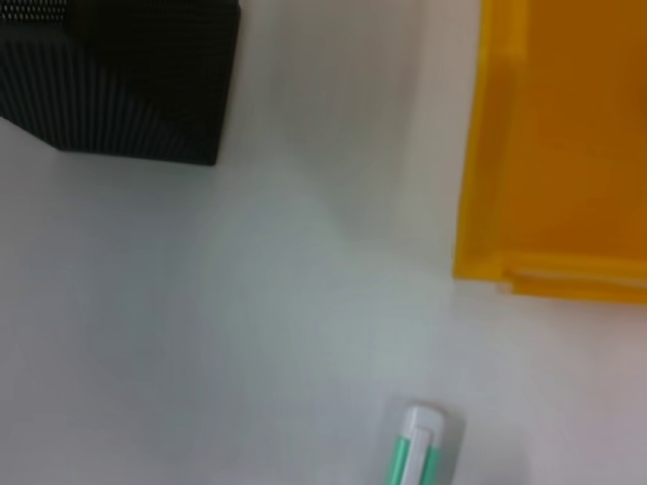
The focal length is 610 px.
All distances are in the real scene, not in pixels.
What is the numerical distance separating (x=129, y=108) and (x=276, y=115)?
69mm

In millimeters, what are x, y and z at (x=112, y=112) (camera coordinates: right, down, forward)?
(-73, -44, 207)

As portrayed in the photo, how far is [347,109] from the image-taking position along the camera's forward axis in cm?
25.0

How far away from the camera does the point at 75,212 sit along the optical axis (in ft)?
0.851

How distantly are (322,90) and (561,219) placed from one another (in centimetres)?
10.7

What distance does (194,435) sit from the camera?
235 millimetres

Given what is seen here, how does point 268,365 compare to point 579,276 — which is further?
point 268,365

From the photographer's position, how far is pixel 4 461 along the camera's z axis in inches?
9.64

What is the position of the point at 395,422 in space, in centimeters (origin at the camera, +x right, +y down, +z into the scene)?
(2.4, 6.6, 22.6)

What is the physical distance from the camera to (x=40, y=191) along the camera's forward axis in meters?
0.263

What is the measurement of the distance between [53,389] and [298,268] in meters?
0.110

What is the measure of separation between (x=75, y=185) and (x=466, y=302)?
16.9 cm

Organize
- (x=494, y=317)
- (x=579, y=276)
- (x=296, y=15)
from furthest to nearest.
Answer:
(x=296, y=15) > (x=494, y=317) > (x=579, y=276)

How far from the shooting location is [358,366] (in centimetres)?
23.1

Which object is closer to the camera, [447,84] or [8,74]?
[8,74]

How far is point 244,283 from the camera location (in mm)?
243

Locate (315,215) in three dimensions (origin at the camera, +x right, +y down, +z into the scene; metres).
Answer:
(-0.006, -0.011, 0.244)

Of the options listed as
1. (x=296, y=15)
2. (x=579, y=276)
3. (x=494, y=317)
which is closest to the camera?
(x=579, y=276)

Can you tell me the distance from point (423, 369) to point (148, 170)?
0.139 m

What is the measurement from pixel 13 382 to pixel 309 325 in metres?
0.123

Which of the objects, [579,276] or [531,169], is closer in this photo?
[579,276]

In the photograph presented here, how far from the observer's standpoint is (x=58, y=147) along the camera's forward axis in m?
0.258

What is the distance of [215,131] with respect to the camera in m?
0.248
